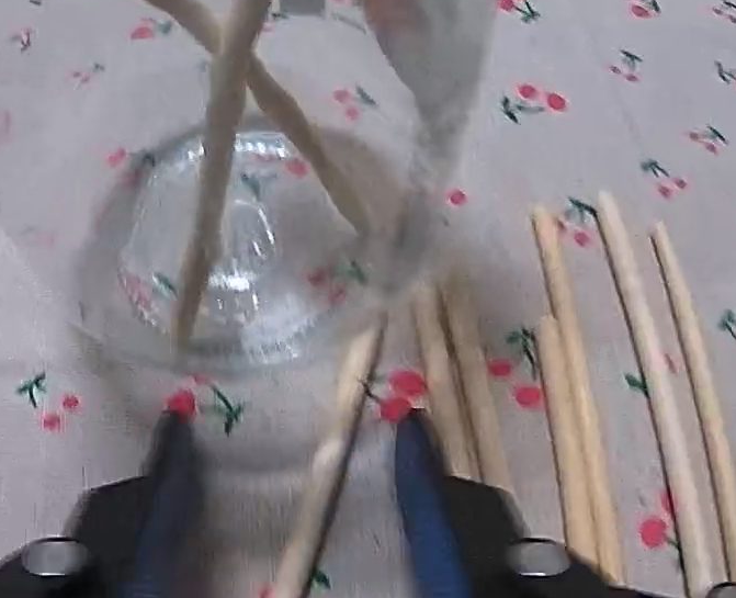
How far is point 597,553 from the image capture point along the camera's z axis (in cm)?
12.4

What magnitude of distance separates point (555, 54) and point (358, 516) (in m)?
0.138

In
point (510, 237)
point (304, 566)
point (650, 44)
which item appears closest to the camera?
point (304, 566)

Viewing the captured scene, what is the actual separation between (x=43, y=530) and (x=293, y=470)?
5.2 centimetres

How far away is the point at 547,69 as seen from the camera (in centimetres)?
18.0

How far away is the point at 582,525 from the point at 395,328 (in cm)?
5.7

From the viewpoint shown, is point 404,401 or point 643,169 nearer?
point 404,401

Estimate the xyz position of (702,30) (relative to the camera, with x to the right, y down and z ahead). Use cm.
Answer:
(11.4, -8.7, 19.4)

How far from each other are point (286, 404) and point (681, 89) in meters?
0.146

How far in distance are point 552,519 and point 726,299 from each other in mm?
71

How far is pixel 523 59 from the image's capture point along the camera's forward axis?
7.14 inches

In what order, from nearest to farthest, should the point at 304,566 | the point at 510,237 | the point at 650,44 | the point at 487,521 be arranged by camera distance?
the point at 487,521 < the point at 304,566 < the point at 510,237 < the point at 650,44

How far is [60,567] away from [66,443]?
0.196ft

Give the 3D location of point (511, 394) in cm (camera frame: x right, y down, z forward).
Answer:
(3.0, 2.0, 13.9)

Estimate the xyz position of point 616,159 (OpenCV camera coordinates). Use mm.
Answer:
(66, -36, 168)

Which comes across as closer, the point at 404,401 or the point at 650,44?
the point at 404,401

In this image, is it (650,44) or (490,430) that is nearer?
(490,430)

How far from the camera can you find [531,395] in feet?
0.456

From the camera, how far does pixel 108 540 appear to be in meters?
0.080

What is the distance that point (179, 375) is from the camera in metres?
0.135

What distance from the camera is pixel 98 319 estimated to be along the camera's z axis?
136 millimetres

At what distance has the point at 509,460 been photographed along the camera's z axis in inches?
5.21

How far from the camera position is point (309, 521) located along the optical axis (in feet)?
0.407
